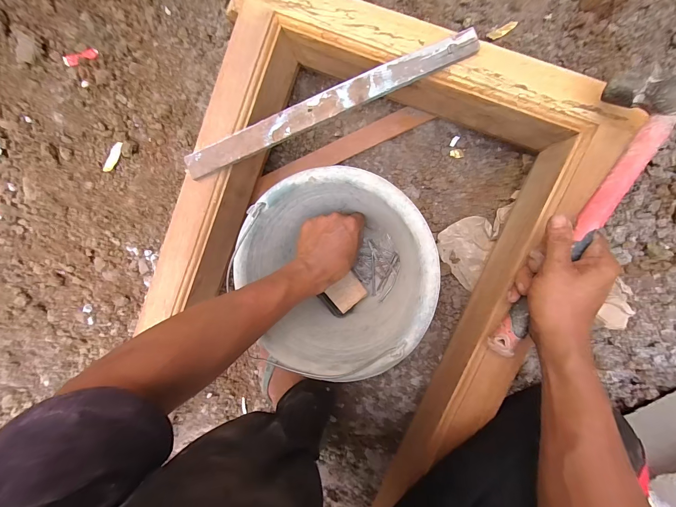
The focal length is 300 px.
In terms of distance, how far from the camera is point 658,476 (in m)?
0.357

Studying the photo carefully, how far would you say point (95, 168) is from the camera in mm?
564

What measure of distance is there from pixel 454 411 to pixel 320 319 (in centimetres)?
22.6

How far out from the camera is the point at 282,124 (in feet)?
1.239

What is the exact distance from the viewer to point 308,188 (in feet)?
1.282

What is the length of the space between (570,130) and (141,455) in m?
0.507

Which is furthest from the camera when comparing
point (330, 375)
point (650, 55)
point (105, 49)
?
point (105, 49)

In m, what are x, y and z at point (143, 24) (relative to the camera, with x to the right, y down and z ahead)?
(-0.346, -0.408, 0.542)

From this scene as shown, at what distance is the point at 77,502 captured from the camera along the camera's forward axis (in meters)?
0.145

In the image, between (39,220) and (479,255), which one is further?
(39,220)

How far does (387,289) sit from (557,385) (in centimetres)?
25.8

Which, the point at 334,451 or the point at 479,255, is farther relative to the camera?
the point at 334,451

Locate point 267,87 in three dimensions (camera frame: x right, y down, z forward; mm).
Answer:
(-96, -228, 417)

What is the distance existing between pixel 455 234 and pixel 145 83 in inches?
23.70

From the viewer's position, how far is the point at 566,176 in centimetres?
35.9

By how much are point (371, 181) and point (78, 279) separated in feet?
2.065

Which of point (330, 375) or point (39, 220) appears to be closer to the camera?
point (330, 375)

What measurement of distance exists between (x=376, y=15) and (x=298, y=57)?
138mm

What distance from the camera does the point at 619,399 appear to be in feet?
1.529

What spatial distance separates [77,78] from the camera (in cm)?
55.3

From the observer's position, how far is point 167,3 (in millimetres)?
532

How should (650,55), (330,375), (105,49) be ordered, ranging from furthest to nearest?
(105,49) > (650,55) > (330,375)

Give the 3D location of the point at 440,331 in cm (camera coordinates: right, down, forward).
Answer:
(17.1, 13.0, 51.1)
